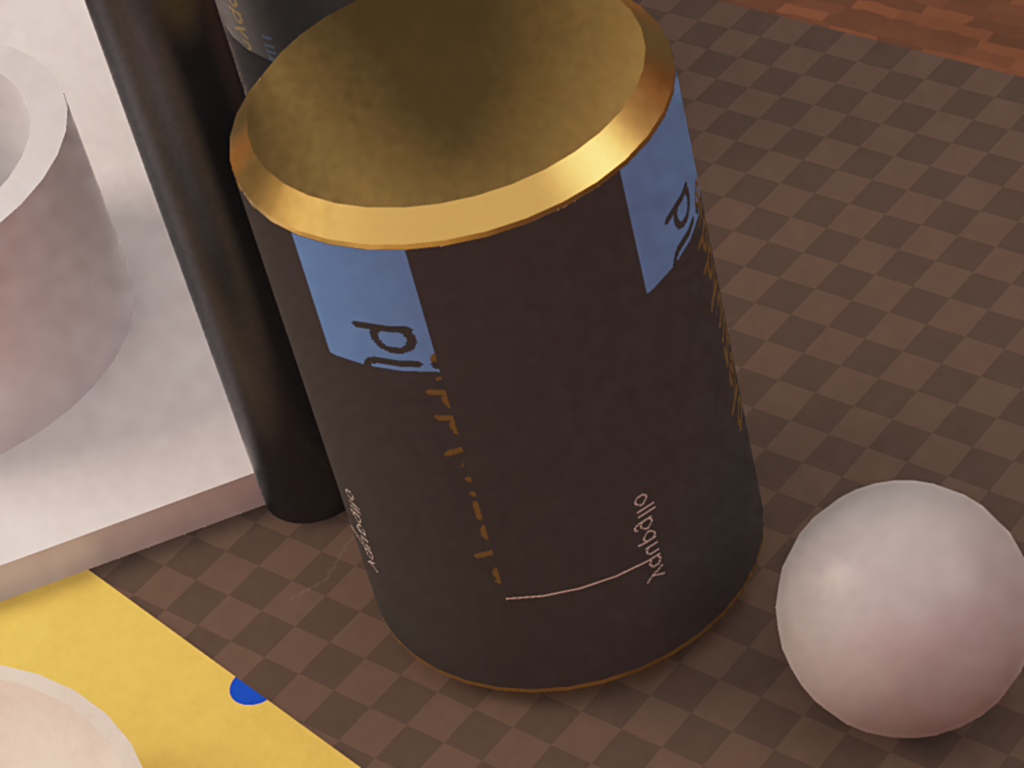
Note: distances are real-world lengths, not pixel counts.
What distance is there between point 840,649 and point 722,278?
0.142 m

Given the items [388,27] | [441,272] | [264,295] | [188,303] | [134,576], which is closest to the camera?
[441,272]

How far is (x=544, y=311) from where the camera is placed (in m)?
0.431

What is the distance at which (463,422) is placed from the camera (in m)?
0.444

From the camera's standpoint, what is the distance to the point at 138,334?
579mm

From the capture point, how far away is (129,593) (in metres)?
0.532

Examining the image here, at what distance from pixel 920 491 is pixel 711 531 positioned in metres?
0.043

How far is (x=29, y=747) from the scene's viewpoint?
482mm

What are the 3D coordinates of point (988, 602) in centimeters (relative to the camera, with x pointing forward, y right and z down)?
(44.0, 7.6, 3.5)

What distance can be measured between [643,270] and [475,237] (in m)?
0.033

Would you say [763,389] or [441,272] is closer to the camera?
[441,272]

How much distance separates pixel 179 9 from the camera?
462 mm

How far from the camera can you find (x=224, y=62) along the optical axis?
0.475 m

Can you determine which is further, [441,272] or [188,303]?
[188,303]

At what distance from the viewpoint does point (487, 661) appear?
0.483 meters

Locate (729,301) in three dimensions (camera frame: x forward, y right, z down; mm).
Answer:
(562, 44, -17)

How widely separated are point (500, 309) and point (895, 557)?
7.5 centimetres

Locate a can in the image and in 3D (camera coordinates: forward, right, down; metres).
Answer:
[508, 329], at (0.431, -0.001, -0.009)
